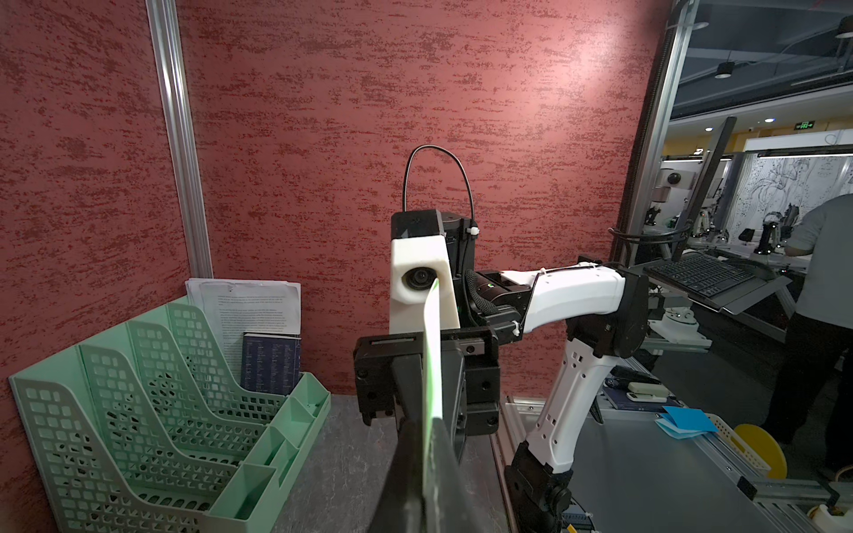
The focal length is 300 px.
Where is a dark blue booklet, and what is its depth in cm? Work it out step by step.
Location: (271, 350)
Endpoints: (269, 392), (272, 333)
Size in pixels = √((272 − 269)² + (392 − 333)²) = 59 px
Actual size ≈ 13.0 cm
Distance from the camera = focal length × actual size / size in pixels = 300 × 13.0 / 59 = 66.1 cm
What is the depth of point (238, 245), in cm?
73.7
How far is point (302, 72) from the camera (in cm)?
63.6
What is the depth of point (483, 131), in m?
0.665
